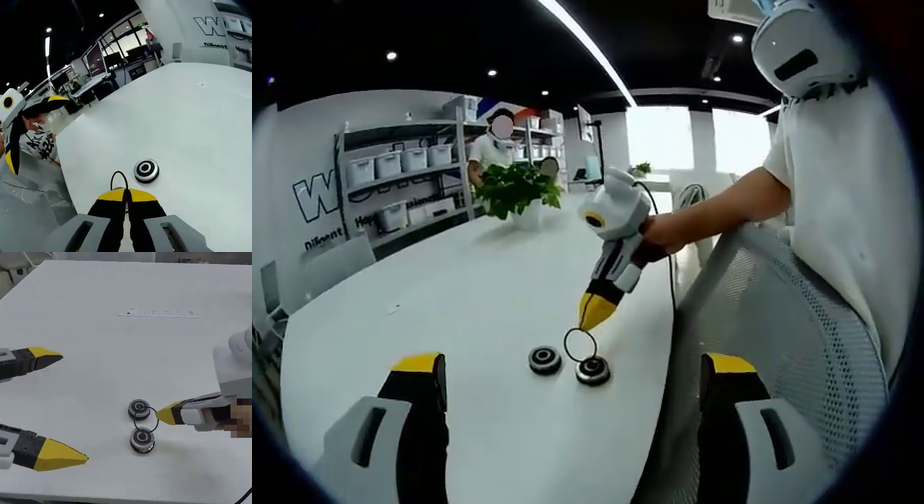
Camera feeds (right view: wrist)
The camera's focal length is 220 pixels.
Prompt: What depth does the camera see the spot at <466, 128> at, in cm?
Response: 229 cm

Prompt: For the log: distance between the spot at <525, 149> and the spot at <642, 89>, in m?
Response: 2.99 m

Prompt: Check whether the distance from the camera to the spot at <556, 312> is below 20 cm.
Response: No

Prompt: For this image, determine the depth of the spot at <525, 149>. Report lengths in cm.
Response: 363 cm

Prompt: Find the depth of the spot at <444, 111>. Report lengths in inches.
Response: 81 in

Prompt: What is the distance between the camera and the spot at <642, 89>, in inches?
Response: 156 in

